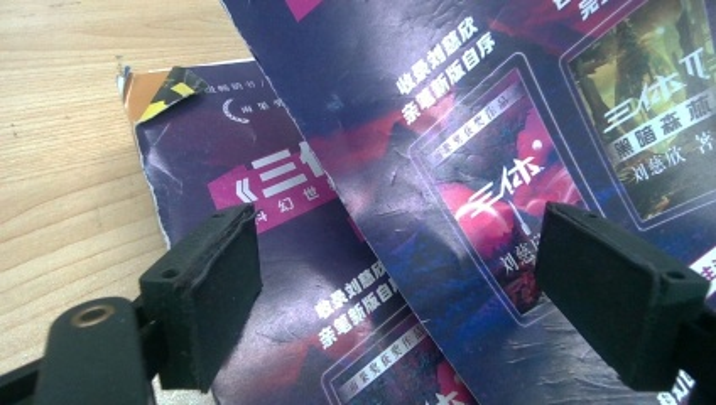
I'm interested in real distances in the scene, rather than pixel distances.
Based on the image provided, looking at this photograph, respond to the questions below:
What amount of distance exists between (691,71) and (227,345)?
0.128m

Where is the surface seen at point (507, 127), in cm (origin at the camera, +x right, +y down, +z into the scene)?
(3.9, -2.0, 9.7)

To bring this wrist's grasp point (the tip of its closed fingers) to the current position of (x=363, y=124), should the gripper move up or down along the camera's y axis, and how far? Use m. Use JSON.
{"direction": "up", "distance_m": 0.028}

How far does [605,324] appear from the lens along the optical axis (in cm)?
6.9

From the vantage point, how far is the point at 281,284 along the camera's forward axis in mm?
102

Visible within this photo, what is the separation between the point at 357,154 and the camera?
0.319ft

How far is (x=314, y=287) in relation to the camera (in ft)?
0.340

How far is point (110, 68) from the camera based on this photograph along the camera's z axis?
0.180m

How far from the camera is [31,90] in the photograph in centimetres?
16.4

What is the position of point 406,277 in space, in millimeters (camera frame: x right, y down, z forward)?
(13, 20, 97)

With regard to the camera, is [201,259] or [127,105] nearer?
[201,259]

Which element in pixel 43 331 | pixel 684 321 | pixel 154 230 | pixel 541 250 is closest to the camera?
pixel 684 321

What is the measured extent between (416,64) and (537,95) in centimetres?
3.3

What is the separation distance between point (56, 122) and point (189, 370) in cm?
15.2

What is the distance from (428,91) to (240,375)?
3.31 inches

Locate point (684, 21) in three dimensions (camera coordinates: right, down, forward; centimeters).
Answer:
(8.1, -4.5, 9.1)

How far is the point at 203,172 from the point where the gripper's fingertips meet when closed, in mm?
62

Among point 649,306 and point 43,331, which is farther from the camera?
point 43,331

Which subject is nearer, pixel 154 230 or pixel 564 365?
pixel 564 365

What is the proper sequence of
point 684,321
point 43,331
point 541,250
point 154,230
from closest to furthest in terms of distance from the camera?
1. point 684,321
2. point 541,250
3. point 43,331
4. point 154,230

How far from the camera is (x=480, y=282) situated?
0.098 meters

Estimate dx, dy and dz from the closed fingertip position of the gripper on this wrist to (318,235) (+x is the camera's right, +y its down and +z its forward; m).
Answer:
(-0.022, 0.003, 0.001)

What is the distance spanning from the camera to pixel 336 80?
96 millimetres

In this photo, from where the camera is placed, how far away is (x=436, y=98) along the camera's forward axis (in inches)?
3.79

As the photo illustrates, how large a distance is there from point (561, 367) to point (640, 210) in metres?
0.046

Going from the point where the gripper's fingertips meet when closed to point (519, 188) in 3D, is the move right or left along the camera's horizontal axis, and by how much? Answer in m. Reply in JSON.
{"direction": "right", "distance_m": 0.034}

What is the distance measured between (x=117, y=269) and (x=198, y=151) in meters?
0.050
